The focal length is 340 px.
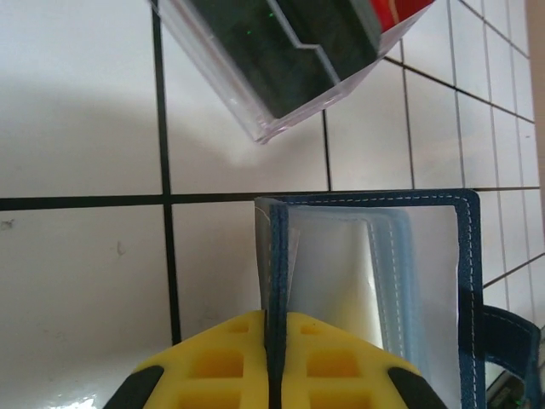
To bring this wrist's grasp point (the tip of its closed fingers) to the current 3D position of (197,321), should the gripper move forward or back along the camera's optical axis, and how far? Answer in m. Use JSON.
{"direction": "forward", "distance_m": 0.047}

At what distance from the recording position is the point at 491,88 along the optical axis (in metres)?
0.400

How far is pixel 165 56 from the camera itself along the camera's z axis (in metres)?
0.138

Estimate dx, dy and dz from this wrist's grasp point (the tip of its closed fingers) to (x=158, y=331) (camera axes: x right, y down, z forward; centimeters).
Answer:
(-4.5, 1.4, 3.6)

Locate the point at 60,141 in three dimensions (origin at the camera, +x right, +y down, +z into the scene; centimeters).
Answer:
(-7.1, -2.2, 11.2)

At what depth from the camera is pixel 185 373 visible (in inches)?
2.47

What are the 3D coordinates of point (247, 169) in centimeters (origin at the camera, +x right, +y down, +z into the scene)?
(-1.1, -1.8, 16.2)

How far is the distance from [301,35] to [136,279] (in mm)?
114

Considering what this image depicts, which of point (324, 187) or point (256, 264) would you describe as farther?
point (324, 187)

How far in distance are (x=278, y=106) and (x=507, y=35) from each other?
474mm

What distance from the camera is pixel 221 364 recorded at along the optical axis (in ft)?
0.238

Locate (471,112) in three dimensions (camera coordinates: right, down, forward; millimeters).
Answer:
(211, -99, 351)

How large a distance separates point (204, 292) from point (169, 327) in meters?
0.020

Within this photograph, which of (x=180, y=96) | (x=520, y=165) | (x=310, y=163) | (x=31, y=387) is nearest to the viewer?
(x=31, y=387)

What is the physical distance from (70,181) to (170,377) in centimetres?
8.3

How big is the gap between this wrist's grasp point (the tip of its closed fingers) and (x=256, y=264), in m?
0.068

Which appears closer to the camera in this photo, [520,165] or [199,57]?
[199,57]

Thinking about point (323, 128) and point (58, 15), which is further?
point (323, 128)

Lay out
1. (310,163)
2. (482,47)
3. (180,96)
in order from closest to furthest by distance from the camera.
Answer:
(180,96) → (310,163) → (482,47)

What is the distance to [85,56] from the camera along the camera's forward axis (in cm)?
11.9

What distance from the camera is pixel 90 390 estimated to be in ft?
0.373

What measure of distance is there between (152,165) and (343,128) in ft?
0.411

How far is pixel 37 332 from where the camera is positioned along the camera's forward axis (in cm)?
10.6

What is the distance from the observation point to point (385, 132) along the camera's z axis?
0.242 m

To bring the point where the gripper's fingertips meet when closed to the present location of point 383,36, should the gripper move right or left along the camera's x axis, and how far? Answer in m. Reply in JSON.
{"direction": "right", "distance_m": 0.052}

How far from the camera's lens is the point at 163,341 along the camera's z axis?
0.430 feet

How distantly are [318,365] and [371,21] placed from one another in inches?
5.13
